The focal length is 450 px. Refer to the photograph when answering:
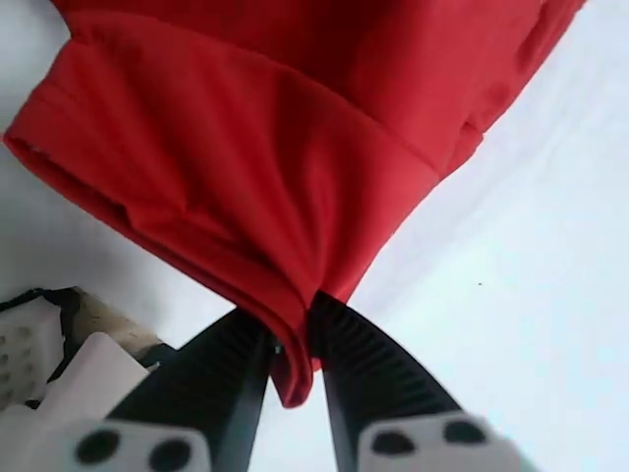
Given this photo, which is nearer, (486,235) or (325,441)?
(486,235)

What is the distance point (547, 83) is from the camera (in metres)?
0.16

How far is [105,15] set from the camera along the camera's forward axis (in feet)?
0.39

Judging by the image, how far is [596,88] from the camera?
0.16 meters

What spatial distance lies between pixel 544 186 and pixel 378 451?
0.14 m

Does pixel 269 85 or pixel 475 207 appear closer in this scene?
pixel 269 85

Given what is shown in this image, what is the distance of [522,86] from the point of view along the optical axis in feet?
0.48

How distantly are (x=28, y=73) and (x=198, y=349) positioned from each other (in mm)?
116

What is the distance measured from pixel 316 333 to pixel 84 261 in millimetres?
109

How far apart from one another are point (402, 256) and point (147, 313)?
10.9 cm

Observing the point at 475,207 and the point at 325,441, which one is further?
the point at 325,441

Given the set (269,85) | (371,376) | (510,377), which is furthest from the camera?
(510,377)

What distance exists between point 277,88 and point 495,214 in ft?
0.33

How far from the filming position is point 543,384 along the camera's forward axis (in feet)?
0.70

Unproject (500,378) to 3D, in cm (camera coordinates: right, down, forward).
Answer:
(9.0, 6.9, 21.0)

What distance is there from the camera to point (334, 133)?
0.429 ft

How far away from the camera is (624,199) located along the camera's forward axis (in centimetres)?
17.8

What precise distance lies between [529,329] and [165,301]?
159mm

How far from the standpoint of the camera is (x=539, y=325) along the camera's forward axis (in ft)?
0.66

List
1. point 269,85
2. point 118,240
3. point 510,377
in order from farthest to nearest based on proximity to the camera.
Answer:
point 510,377, point 118,240, point 269,85

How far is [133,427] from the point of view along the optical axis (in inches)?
2.97

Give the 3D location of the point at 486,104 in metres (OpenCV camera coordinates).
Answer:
(0.058, -0.041, 0.147)

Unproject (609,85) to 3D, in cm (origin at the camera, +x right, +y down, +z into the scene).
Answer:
(10.8, -5.2, 16.1)
